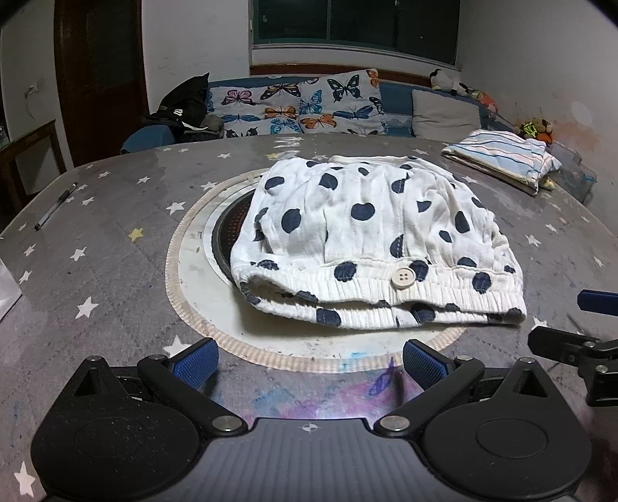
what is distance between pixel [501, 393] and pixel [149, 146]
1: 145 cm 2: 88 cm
1
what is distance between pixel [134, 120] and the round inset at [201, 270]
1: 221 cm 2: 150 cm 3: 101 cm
1
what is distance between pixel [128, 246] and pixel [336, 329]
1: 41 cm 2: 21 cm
2
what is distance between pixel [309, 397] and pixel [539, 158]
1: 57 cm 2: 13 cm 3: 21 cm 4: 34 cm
1
